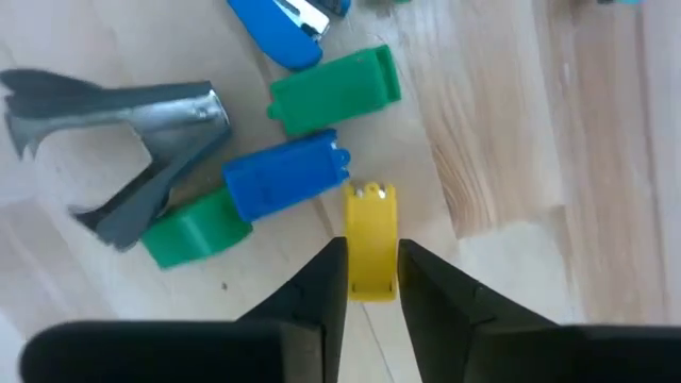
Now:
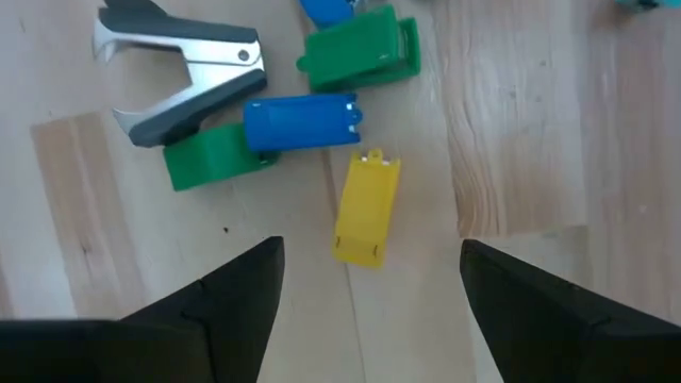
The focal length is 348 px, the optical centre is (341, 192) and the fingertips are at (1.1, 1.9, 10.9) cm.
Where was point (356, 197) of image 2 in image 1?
[362, 238]
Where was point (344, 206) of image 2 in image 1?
[351, 250]
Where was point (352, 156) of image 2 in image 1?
[348, 195]
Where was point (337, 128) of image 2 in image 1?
[327, 172]
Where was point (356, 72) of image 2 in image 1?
[341, 120]
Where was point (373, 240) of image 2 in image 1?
[387, 278]
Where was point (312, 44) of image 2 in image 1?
[281, 91]
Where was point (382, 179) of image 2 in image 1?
[383, 214]
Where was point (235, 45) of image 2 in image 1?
[189, 103]
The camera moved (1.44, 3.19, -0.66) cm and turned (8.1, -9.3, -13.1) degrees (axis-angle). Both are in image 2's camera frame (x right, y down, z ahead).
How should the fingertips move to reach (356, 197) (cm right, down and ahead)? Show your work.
Same point in image 1: (362, 238)
Lens distortion: small
Without the rotation = (362, 238) rotated by (-8.1, 9.3, 13.1) degrees = (403, 301)
Parallax in y = 301 - 197 = 104 px
Pixels from centre = 301 - 192 = 109 px
Depth = (focal length × move down - pixels from centre × move ahead) / parallax = (348 × 3.19 - 109 × (-0.66)) / 104 = (1110.12 - (-71.94)) / 104 = 1182.06 / 104 = 11.4 cm
Right of the camera = (x - centre x) × depth / focal length = (356 - 341) × 11.4 / 348 = 0.5 cm
Down from the camera = (y - centre y) × depth / focal length = (197 - 192) × 11.4 / 348 = 0.2 cm
From the fingertips = (right, down, depth) - fingertips = (0.5, 0.2, 11.4) - (1.1, 1.9, 10.9) = (-0.6, -1.7, 0.5) cm
Between the fingers? maybe
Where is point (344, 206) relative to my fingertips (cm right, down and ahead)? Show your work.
Same point in image 1: (351, 250)
Lens distortion: small
Without the rotation = (351, 250) rotated by (-8.1, 9.3, 13.1) degrees = (389, 311)
Parallax in y = 311 - 206 = 105 px
Pixels from centre = 311 - 192 = 119 px
Depth = (focal length × move down - pixels from centre × move ahead) / parallax = (348 × 3.19 - 119 × (-0.66)) / 105 = (1110.12 - (-78.54)) / 105 = 1188.66 / 105 = 11.3 cm
Right of the camera = (x - centre x) × depth / focal length = (344 - 341) × 11.3 / 348 = 0.1 cm
Down from the camera = (y - centre y) × depth / focal length = (206 - 192) × 11.3 / 348 = 0.5 cm
From the fingertips = (right, down, depth) - fingertips = (0.1, 0.5, 11.3) - (1.1, 1.9, 10.9) = (-1.0, -1.4, 0.4) cm
Between the fingers? maybe
